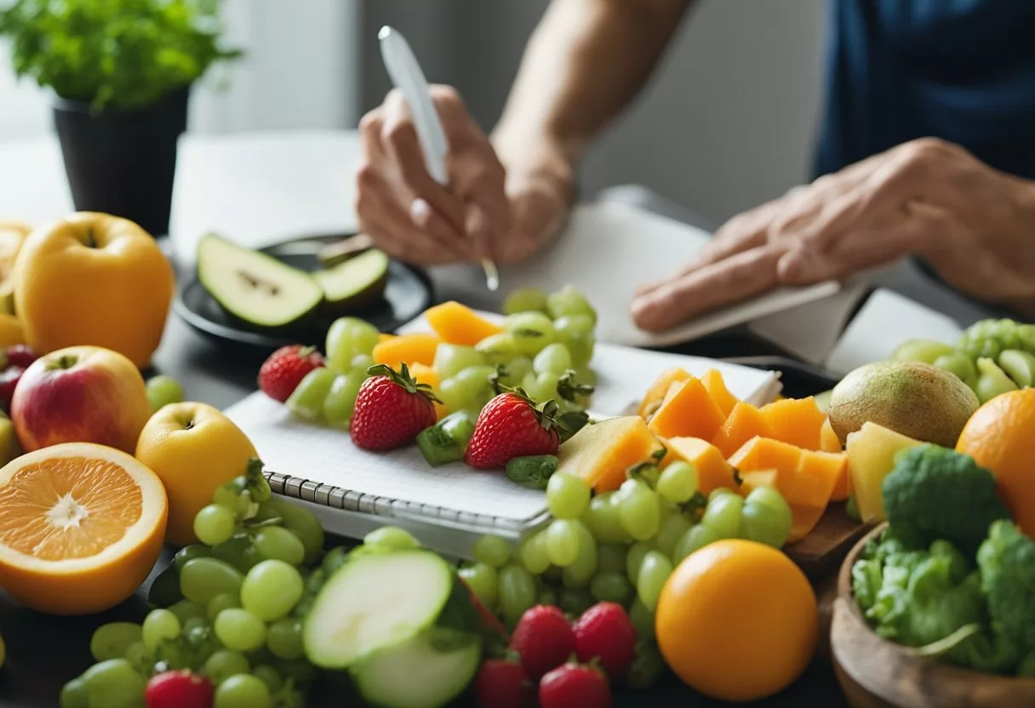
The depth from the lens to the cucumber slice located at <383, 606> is 75.7 centimeters.
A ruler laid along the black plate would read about 16.2 centimeters.
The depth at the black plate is 110.7 centimeters.
